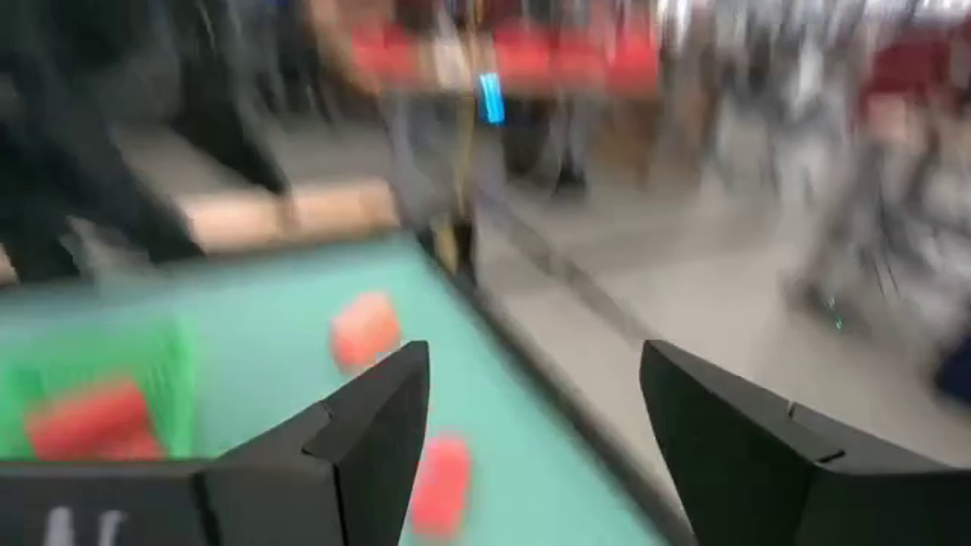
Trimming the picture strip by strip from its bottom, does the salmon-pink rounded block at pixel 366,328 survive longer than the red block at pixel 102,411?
yes
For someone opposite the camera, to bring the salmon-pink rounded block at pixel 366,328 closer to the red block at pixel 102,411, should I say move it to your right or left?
right
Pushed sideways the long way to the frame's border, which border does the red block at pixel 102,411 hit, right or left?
right
